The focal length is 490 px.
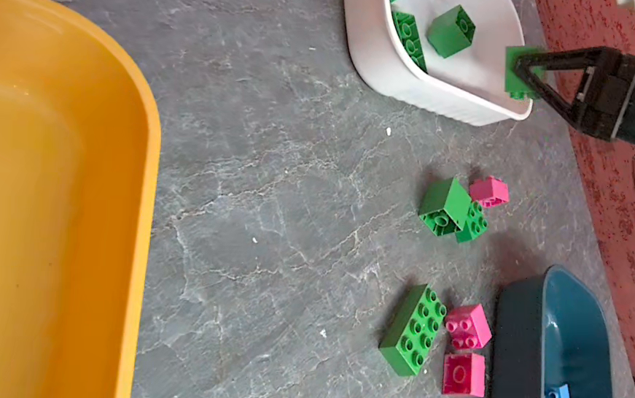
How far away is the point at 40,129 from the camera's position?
28.7 cm

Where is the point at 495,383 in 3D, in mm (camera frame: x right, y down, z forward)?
(173, 168, 462)

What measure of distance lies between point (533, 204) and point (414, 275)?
26.7cm

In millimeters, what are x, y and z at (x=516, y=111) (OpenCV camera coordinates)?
(226, -93, 521)

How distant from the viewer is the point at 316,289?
37.3cm

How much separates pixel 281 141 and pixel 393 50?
0.112 m

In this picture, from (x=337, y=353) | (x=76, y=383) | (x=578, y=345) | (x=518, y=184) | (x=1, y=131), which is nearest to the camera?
(x=76, y=383)

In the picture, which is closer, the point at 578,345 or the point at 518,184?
the point at 578,345

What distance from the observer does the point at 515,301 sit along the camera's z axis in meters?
0.482

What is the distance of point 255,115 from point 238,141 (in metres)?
0.025

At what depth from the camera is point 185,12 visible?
356 mm

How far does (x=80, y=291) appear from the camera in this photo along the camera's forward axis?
26.6 centimetres

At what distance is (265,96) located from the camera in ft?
1.249

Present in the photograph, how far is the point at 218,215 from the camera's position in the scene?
0.340 m

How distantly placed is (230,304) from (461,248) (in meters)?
0.252

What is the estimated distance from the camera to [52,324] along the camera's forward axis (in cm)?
27.1

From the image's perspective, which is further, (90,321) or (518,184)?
(518,184)

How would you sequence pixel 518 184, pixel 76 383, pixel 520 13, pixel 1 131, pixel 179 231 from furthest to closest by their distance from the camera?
1. pixel 520 13
2. pixel 518 184
3. pixel 179 231
4. pixel 1 131
5. pixel 76 383

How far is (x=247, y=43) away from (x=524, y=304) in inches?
13.35

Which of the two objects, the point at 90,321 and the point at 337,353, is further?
the point at 337,353

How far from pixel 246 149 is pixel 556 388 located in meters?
0.397

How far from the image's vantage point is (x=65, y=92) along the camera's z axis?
27.9 centimetres

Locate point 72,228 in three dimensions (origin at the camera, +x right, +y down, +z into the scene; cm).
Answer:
(-11.3, 1.2, 28.1)
